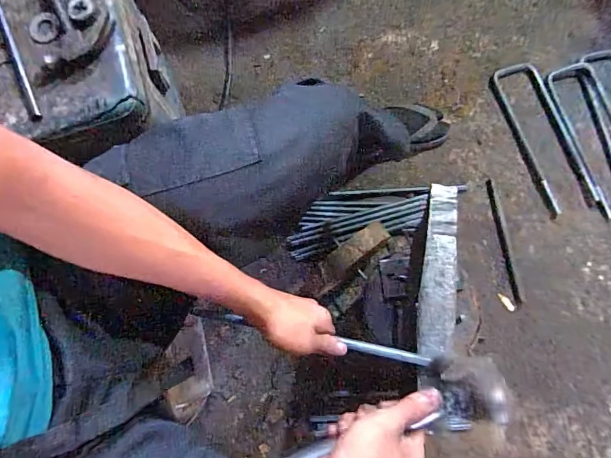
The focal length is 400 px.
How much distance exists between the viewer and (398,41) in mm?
979

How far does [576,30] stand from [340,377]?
975 mm

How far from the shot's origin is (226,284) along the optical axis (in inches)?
15.47

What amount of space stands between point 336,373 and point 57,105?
66.8cm

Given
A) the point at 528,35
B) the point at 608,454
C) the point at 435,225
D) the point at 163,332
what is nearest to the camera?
the point at 163,332

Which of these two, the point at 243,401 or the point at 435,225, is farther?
the point at 243,401

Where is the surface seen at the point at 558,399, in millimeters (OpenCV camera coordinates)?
(513, 347, 826)

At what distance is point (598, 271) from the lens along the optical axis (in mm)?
880

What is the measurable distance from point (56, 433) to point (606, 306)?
101.0 cm

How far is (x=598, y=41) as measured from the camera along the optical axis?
3.163ft

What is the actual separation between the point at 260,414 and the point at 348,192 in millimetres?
498

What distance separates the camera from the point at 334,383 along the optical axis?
812 mm

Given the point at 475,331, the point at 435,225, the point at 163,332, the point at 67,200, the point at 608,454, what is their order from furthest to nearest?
1. the point at 608,454
2. the point at 475,331
3. the point at 435,225
4. the point at 163,332
5. the point at 67,200

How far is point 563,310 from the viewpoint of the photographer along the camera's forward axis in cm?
86.4

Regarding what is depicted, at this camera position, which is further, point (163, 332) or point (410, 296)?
point (410, 296)

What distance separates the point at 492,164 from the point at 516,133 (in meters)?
0.095

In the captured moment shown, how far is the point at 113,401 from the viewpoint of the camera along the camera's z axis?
37.7 centimetres

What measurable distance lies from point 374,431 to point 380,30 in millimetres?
914

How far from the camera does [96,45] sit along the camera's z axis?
1.765 feet

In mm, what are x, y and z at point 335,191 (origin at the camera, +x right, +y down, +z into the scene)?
(65, -82, 888)

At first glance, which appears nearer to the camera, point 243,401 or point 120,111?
point 120,111

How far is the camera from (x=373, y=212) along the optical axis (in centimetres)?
87.4

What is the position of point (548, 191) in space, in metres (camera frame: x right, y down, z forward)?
(0.542, -0.083, 0.908)
